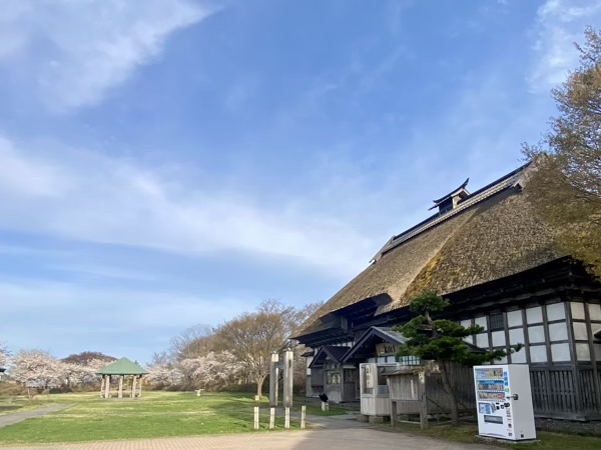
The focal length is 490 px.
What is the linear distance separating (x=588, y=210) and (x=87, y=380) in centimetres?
6595

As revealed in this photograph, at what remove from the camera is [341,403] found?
27.8 metres

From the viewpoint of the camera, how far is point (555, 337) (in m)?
15.3

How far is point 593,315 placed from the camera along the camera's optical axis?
15532 mm

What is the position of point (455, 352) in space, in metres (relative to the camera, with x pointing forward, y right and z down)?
(14.37, 4.60, 3.79)

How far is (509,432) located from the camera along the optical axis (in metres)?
11.6

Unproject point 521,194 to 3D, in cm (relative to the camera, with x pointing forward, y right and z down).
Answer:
(2265, 1042, -144)

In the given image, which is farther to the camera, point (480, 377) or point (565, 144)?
point (480, 377)

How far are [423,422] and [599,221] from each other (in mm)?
8194

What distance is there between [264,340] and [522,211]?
96.0 ft

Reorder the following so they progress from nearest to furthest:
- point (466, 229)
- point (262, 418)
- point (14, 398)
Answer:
point (262, 418) → point (466, 229) → point (14, 398)

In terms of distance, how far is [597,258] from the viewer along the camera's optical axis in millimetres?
10863

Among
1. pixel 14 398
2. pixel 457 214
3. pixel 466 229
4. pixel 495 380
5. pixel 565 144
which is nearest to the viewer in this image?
pixel 565 144

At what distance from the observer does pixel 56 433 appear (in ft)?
52.4

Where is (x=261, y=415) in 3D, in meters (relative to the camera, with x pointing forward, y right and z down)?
(21.70, -1.66, 8.34)

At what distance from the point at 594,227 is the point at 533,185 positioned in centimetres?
174

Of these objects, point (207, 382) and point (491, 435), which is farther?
point (207, 382)

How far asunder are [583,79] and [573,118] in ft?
2.70

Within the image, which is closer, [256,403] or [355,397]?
[355,397]

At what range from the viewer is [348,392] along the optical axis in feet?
90.4

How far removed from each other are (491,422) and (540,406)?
4744 millimetres

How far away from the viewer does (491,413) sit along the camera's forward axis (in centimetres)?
1235

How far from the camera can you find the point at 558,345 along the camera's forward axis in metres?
15.2
